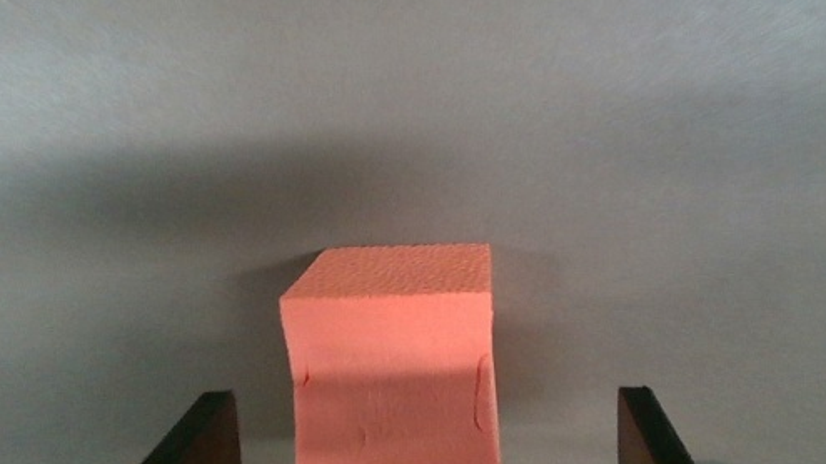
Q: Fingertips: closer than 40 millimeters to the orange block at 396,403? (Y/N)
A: Y
